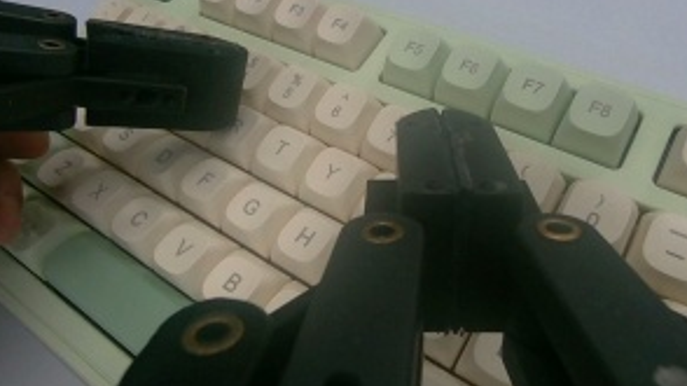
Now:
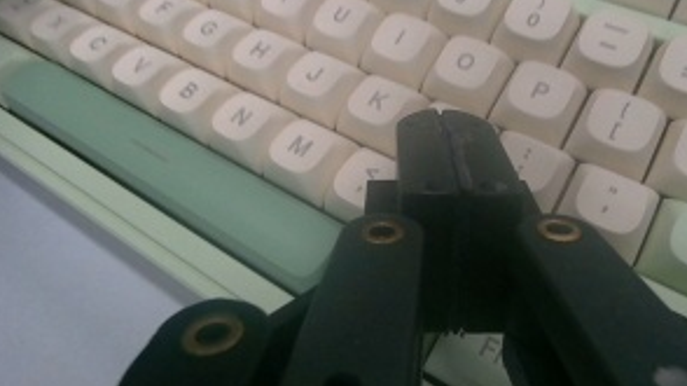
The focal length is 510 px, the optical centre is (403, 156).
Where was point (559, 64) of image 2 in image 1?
hidden
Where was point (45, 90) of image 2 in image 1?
[84, 269]
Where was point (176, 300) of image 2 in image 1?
out of view
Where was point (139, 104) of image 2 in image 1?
[179, 288]
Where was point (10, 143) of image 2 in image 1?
[46, 324]
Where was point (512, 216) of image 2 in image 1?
on the gripper
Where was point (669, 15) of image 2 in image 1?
out of view
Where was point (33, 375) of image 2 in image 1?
out of view
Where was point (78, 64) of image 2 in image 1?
[118, 239]
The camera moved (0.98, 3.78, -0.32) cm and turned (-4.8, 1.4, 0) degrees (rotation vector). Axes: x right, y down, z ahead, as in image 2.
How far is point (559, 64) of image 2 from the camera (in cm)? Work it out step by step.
Same point in image 1: hidden, so can't triangulate
Depth by eye ≈ 12.4 cm
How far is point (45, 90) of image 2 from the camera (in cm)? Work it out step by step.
Same point in image 1: (84, 269)
Lens distortion: small
Without the rotation = (84, 269) rotated by (4.8, -1.4, 0) degrees = (71, 226)
Parallax in y = 226 − 90 = 136 px
Pixels from centre = 226 − 156 = 70 px
Depth = (focal length × move down − pixels from centre × move ahead) / parallax = (510 × 3.78 − 70 × (-0.32)) / 136 = (1927.8 − (-22.4)) / 136 = 1950.2 / 136 = 14.3 cm
